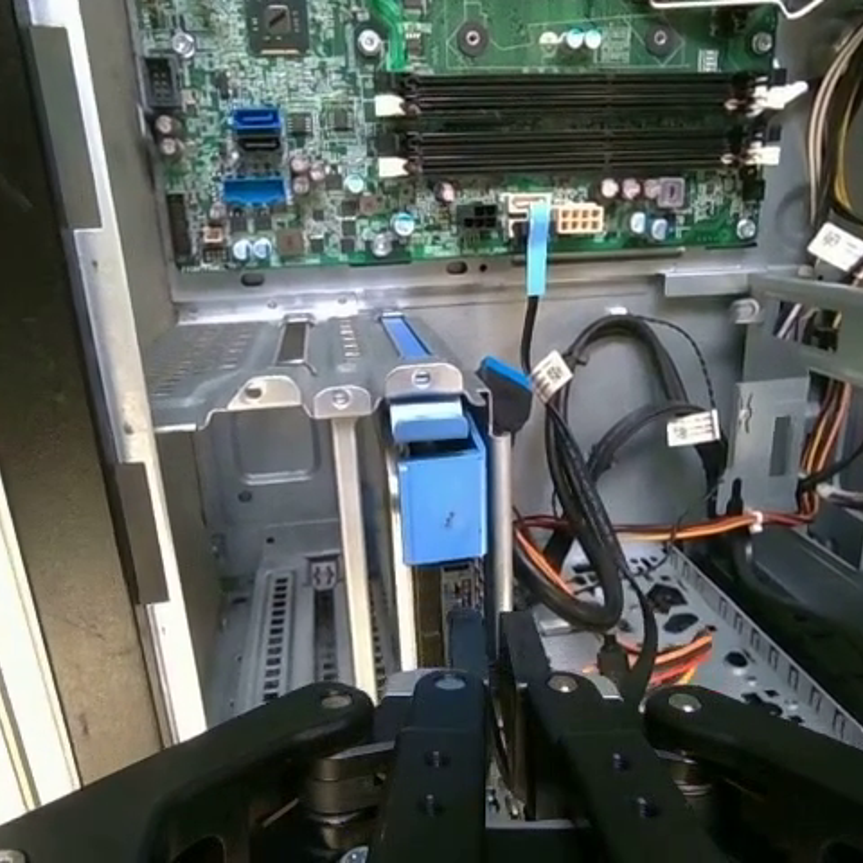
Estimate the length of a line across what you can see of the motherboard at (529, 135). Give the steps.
Real size ≈ 23.8 cm
Endpoints: (150, 135), (770, 135)
Apparent size = 770 − 150 = 620 px
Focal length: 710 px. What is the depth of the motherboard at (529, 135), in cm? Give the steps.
Distance = focal length × real size ÷ apparent size = 710 × 23.8 ÷ 620 = 27.3 cm
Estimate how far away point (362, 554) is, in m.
0.172
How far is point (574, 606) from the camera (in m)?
0.238
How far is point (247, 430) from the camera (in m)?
0.311
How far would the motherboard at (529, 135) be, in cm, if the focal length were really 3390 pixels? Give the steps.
Distance = focal length × real size ÷ apparent size = 3390 × 23.8 ÷ 620 = 130.1 cm
